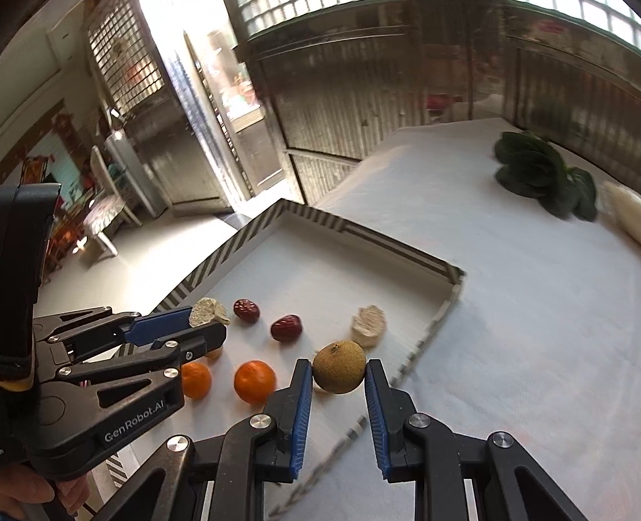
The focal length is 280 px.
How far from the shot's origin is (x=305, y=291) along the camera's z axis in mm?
262

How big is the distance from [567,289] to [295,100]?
3.135 ft

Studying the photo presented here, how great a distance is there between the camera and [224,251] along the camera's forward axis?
0.293 meters

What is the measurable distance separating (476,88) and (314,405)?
62.1 centimetres

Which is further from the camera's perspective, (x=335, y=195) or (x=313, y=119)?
(x=313, y=119)

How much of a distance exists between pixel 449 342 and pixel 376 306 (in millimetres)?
66

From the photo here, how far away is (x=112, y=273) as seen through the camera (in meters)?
1.976

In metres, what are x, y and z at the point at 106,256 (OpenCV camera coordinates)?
(-2.259, -0.140, 2.285)

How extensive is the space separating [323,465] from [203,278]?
0.226 metres

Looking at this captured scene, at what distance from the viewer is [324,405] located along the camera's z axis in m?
0.183

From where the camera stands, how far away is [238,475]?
50 millimetres

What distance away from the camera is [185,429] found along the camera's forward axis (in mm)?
188

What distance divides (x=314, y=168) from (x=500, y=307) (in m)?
0.972

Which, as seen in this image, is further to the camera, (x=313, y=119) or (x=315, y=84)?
(x=313, y=119)

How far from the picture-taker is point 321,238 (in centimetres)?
30.3

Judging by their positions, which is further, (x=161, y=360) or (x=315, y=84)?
(x=315, y=84)

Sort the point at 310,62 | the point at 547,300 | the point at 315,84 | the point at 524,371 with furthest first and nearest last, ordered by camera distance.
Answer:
the point at 315,84 → the point at 310,62 → the point at 547,300 → the point at 524,371

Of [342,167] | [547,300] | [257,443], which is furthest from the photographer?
[342,167]

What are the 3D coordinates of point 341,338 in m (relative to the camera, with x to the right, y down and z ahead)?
(0.017, 0.064, 0.219)

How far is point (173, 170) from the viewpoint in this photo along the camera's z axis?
1.871 meters

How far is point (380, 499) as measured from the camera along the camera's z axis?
12.6 centimetres

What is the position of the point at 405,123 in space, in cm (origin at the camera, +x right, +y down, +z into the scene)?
(21.3, -36.4, 63.7)

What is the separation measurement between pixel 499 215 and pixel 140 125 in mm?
2292
